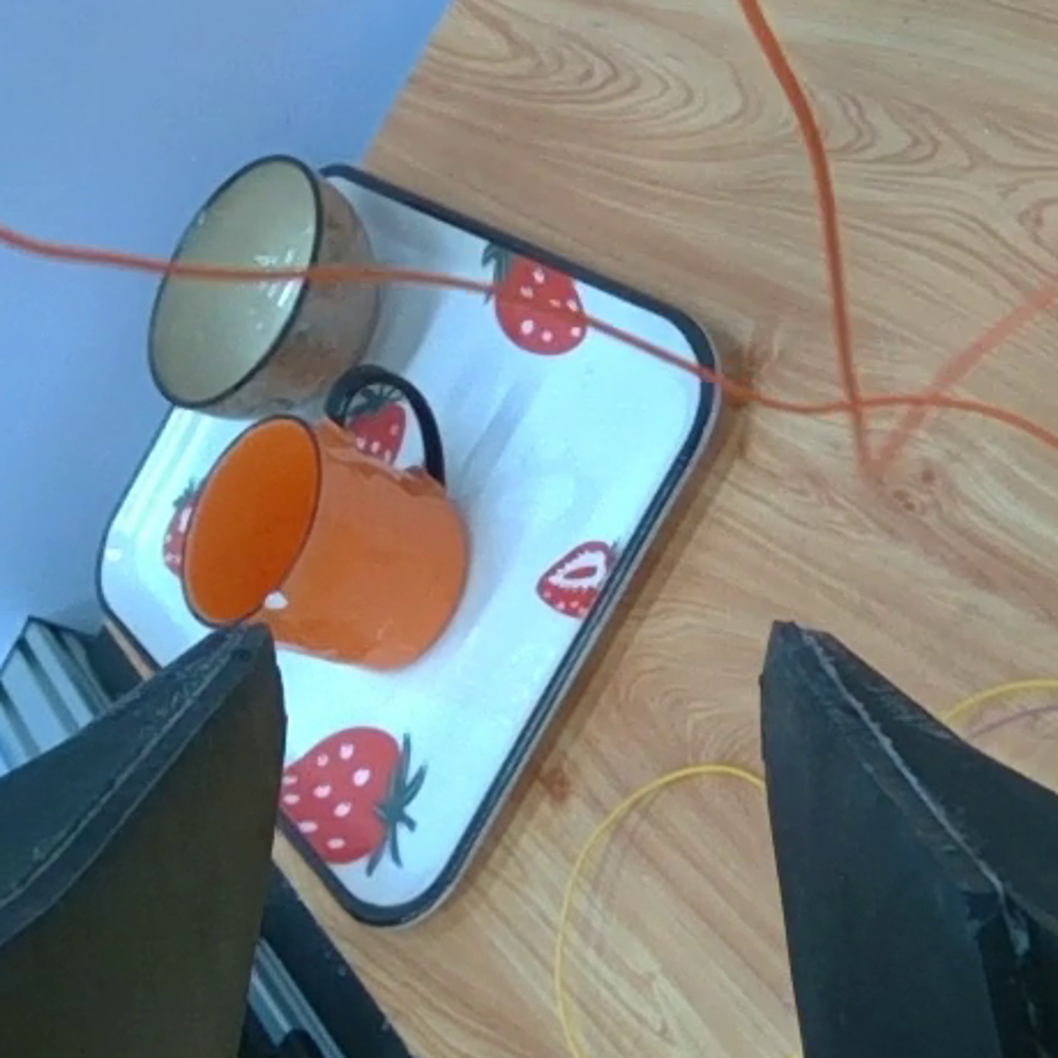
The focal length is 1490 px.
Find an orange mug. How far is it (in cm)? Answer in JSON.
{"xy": [328, 531], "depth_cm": 56.4}
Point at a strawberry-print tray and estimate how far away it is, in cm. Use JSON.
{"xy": [575, 420], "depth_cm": 60.7}
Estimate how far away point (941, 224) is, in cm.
51.8
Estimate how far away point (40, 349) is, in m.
0.81
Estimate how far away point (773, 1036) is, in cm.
45.8
